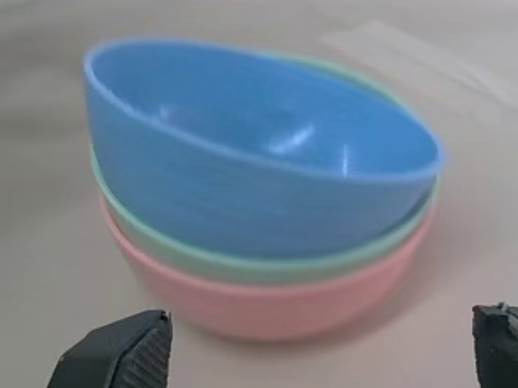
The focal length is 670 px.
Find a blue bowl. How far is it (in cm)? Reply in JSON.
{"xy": [203, 160], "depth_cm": 20.5}
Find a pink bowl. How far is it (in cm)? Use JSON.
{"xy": [232, 310], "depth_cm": 23.8}
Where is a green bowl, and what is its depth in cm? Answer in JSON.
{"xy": [192, 260], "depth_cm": 22.6}
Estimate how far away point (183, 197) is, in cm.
21.5
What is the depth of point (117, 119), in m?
0.215
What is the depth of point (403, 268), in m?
0.264
